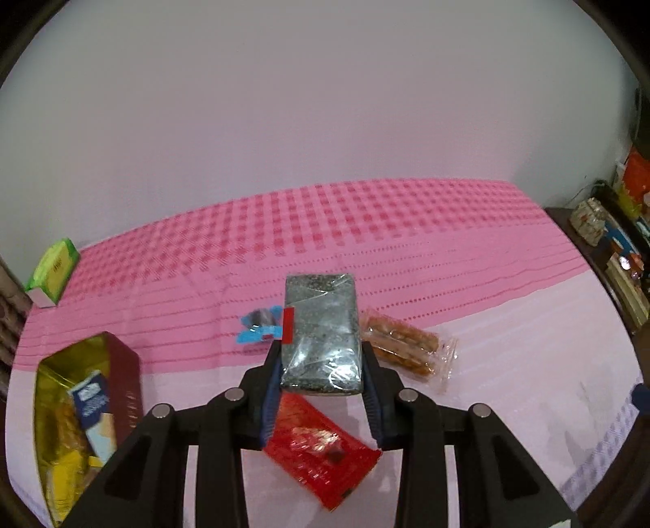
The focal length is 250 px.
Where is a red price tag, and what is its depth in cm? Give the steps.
Pixel: (288, 325)
Edges: (287, 344), (289, 306)
Apparent size = sqrt((289 - 287)**2 + (344 - 306)**2) = 38 px
True size ~ 1.8 cm
Depth = focal length * true size / apparent size = 250 * 1.8 / 38 = 11.8 cm
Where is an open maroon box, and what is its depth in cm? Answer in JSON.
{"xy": [125, 373], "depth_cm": 17.6}
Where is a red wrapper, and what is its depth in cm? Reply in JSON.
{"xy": [320, 446], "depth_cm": 15.6}
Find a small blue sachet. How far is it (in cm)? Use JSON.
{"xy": [260, 325], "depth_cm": 21.4}
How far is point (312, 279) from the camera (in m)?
0.13
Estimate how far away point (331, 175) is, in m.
0.41
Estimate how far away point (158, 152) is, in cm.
30.6
